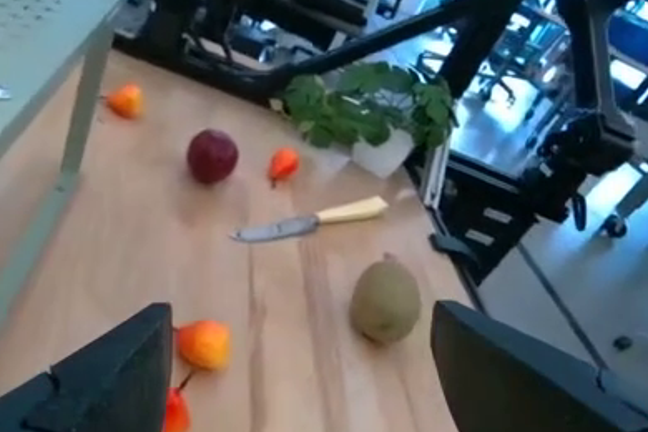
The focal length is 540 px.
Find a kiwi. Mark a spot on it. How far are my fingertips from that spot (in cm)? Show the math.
Where the fingertips would meet: pixel (299, 321), depth ≈ 11.0 cm
Kiwi: pixel (384, 306), depth ≈ 38.8 cm
Ahead = object depth - fingertip depth = 38.8 - 11.0 = 27.8 cm
Right of the fingertips ≈ 8.7 cm
Down from the fingertips ≈ 3.8 cm
Straight-line distance = √(ahead² + right² + down²) = √(27.8² + 8.7² + 3.8²) = 29.4 cm
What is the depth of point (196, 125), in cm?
58.0
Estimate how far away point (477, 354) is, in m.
0.088
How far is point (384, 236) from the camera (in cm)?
55.0
